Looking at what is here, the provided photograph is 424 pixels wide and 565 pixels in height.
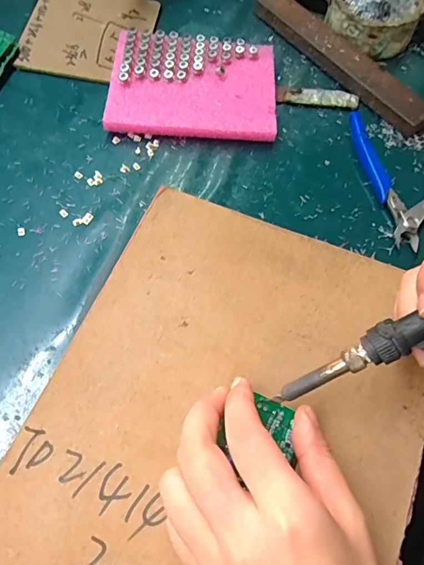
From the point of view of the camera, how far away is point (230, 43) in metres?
0.384

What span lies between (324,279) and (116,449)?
0.167 meters

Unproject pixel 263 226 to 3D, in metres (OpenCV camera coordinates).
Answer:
(0.037, -0.040, 0.306)

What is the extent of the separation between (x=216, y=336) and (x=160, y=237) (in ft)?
0.263

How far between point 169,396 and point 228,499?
83mm

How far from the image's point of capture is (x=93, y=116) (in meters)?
0.362

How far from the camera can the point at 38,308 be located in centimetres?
29.0

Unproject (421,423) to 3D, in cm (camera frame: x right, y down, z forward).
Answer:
(12.3, 8.3, 25.3)

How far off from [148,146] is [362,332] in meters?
0.220

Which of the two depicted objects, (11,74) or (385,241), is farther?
(11,74)

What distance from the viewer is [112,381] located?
0.841 feet

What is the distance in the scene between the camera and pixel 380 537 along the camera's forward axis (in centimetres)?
22.7

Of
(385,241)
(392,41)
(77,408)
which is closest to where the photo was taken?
(77,408)

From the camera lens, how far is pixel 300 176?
0.349 metres

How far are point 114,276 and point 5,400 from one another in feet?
0.331

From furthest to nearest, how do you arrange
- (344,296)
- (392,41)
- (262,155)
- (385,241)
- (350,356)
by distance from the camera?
(392,41) → (262,155) → (385,241) → (344,296) → (350,356)

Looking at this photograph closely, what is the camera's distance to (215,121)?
1.143 ft

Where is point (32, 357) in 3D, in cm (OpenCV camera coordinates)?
(-11.5, 4.8, 27.7)

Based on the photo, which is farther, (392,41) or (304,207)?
(392,41)

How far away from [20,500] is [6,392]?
0.219 feet

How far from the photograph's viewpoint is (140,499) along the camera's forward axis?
231mm

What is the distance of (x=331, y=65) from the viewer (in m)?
0.392

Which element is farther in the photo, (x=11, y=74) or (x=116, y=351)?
(x=11, y=74)
